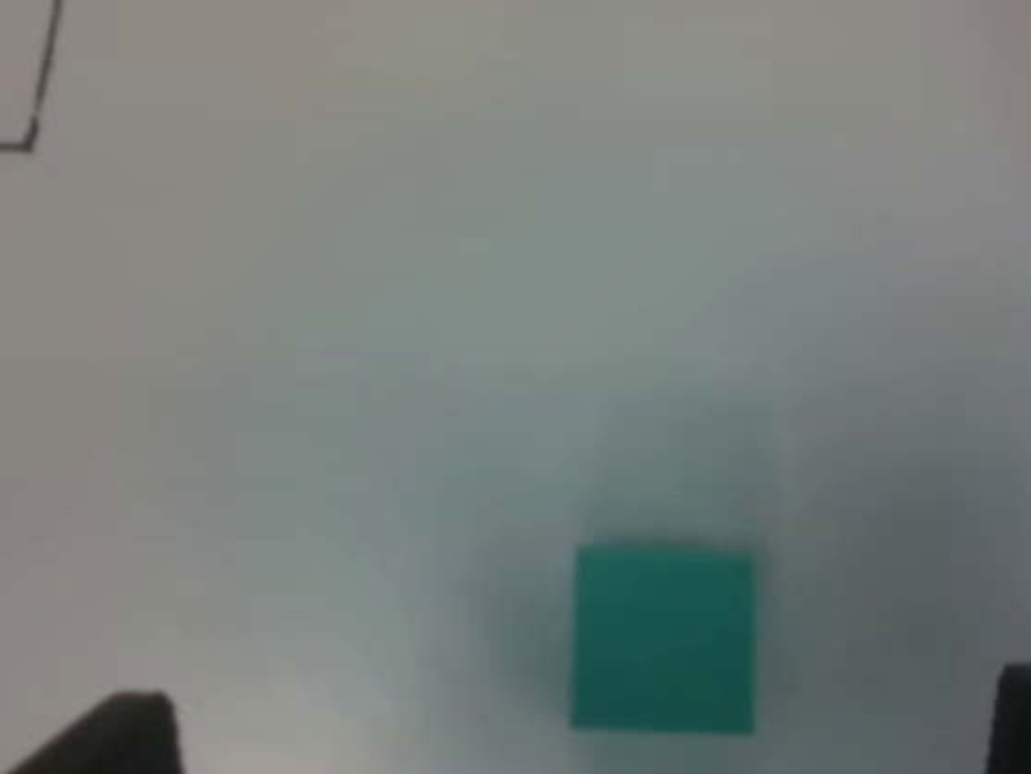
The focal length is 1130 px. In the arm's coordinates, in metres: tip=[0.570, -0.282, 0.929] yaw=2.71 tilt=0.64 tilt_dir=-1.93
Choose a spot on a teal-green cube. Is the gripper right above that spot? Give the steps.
Teal-green cube: at (665, 613)
Going straight down, the gripper lands at: (559, 730)
Offset right in the picture ≈ 0.023 m
Offset up in the picture ≈ 0.025 m
Picture right, in the arm's axes = (cos(yaw), sin(yaw)) = (cos(2.71), sin(2.71)) = (-0.908, 0.418)
Picture up, in the arm's axes = (-sin(yaw), cos(yaw)) = (-0.418, -0.908)
Move = offset right × picture right + offset up × picture up = 0.023 × (-0.908, 0.418) + 0.025 × (-0.418, -0.908) = (-0.031, -0.013) m
Target = tip + move = (0.570, -0.282) + (-0.031, -0.013) = (0.539, -0.295) m
Distance to move = √((-0.031)² + (-0.013)²) = 0.034 m
Lined up (within 0.02 m)? 0.034 ≥ 0.02, so no
